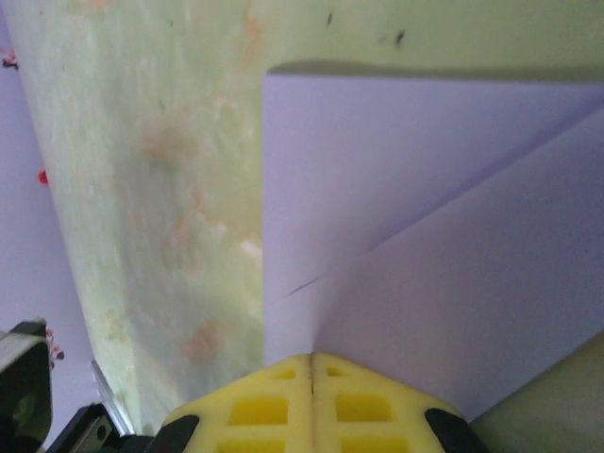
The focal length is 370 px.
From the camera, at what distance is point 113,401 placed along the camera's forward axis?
501 mm

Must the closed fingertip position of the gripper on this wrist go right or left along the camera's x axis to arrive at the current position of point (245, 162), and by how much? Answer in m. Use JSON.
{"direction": "left", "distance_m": 0.018}

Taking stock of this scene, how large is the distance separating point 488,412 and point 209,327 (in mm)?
117

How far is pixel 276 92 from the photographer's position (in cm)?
8.6

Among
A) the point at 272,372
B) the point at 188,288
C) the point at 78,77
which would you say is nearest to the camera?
the point at 272,372

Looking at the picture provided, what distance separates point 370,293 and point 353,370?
1.8 cm

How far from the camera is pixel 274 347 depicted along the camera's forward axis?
0.372ft

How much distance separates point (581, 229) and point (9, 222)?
689mm

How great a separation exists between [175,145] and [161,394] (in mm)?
193

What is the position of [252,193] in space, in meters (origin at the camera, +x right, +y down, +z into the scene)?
(-0.015, -0.009, 0.104)

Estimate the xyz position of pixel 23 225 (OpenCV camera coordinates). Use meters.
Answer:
(-0.429, -0.003, 0.553)

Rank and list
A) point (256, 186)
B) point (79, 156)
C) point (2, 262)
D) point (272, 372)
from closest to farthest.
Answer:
point (272, 372) < point (256, 186) < point (79, 156) < point (2, 262)

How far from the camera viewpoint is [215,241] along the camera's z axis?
12.9 centimetres

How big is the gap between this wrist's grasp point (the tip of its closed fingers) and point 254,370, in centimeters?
4.3

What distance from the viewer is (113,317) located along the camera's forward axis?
1.096 feet

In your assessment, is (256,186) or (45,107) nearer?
(256,186)

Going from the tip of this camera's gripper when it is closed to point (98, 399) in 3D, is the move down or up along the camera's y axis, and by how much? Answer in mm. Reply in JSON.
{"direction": "down", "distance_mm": 269}

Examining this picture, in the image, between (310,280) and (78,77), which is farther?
(78,77)

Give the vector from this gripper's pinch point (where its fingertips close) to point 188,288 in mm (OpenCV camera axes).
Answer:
(-53, -9, 70)

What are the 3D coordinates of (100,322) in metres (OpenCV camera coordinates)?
(-0.234, 0.109, 0.418)

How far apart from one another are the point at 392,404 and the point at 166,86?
4.93 inches

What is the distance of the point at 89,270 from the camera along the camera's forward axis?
0.390m

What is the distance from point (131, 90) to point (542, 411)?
0.587ft

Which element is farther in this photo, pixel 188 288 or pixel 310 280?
pixel 188 288

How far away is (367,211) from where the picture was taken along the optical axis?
0.238ft

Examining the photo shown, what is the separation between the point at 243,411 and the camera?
71 millimetres

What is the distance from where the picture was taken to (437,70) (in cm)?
5.6
